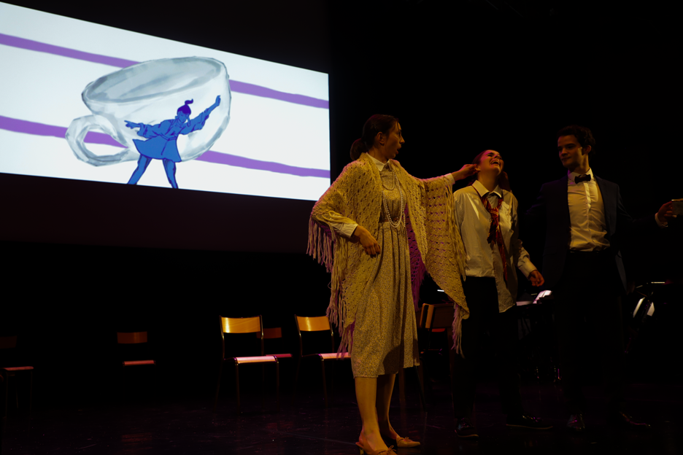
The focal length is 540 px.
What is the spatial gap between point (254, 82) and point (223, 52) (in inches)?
16.7

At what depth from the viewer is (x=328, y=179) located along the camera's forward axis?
5.89m

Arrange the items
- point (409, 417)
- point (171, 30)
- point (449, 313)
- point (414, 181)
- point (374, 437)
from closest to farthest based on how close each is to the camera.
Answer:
1. point (374, 437)
2. point (414, 181)
3. point (409, 417)
4. point (449, 313)
5. point (171, 30)

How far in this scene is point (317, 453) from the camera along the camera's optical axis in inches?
87.7

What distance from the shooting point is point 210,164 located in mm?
5234

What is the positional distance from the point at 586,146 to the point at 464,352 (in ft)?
4.08

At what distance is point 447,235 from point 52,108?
384 centimetres

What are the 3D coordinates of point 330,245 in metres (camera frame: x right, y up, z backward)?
(-0.05, -0.08, -2.27)

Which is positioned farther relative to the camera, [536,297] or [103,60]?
[536,297]

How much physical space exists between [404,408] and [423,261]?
1.80 m

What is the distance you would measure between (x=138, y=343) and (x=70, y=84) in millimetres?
2658

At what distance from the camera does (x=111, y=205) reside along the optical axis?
4.93 meters

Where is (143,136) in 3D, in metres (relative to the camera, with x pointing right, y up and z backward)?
(-1.83, 0.84, -4.95)

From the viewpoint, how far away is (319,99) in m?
6.00

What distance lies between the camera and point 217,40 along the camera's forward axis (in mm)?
5586

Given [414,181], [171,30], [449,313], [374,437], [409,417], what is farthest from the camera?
[171,30]

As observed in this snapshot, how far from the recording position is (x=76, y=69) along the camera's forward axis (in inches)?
187

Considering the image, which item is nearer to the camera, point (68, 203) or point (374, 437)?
point (374, 437)

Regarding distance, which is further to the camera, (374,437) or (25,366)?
(25,366)

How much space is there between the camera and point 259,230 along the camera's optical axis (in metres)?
5.61

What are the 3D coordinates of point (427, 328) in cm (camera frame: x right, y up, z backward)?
(71, -83, -439)

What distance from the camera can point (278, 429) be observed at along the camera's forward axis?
3055mm

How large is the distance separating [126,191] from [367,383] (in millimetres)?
3710
